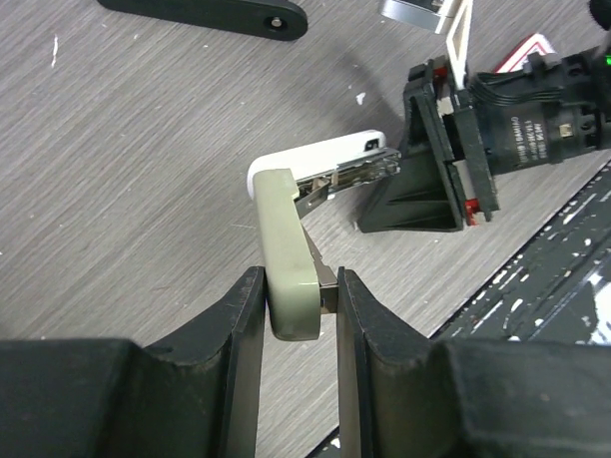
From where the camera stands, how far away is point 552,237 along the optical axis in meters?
0.348

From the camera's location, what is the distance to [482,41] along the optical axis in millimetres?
337

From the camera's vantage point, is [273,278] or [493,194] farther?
[493,194]

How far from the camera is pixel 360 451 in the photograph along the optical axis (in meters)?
0.077

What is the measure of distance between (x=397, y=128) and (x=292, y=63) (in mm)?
102

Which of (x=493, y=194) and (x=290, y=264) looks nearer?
(x=290, y=264)

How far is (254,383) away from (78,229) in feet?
0.861

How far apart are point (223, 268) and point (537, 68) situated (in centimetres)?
25.0

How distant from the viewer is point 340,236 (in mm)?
325

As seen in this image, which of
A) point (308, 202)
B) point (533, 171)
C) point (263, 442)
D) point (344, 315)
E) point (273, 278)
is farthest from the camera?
point (533, 171)

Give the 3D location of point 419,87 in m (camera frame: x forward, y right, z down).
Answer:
(0.218, 0.064, -0.079)

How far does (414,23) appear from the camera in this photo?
20.7cm

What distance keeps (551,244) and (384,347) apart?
1.121 feet

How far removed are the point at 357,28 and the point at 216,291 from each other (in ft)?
0.808

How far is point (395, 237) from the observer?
0.331m

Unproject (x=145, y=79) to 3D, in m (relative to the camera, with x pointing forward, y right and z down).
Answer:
(0.304, -0.126, -0.117)

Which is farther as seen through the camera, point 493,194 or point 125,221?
point 125,221

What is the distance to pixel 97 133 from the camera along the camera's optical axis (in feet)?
0.987

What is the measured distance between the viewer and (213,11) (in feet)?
0.964

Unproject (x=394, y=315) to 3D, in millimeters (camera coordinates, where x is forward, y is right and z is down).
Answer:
(95, 22, 21)

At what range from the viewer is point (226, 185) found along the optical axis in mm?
313

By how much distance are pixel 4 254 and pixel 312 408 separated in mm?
271

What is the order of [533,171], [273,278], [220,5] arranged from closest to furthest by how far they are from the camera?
1. [273,278]
2. [220,5]
3. [533,171]
